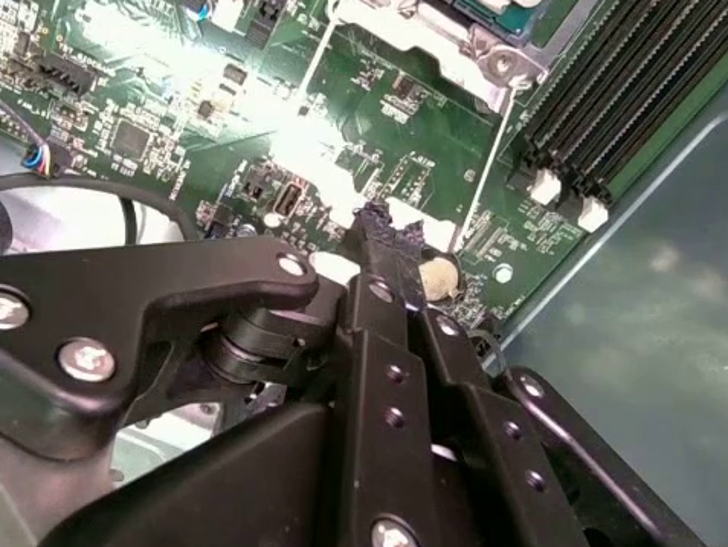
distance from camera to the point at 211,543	2.3 inches
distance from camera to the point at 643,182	8.6 inches
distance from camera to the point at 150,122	8.2 inches
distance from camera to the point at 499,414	3.9 inches
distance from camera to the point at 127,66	7.8 inches
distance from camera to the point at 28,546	2.3 inches
